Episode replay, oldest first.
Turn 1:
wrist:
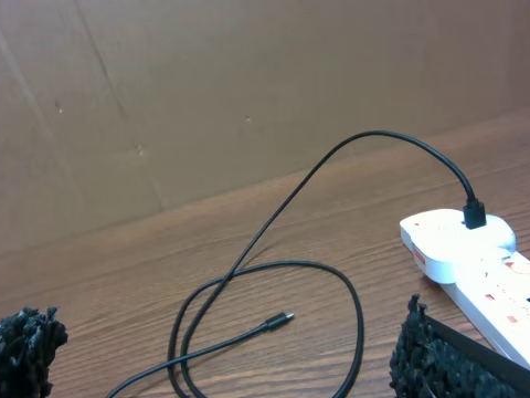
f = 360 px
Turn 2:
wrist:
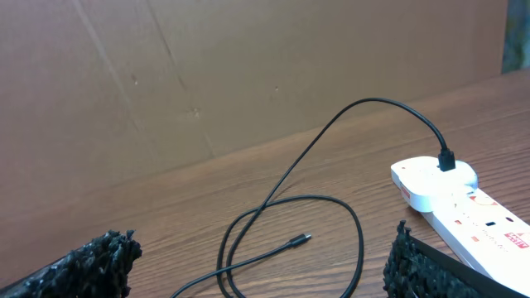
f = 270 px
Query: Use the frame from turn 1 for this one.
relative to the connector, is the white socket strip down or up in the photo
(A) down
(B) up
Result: A
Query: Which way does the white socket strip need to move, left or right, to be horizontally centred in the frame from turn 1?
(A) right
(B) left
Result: B
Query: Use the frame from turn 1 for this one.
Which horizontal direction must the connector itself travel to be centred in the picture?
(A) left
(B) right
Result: A
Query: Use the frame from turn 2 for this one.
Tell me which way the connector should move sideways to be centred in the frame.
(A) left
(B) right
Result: A
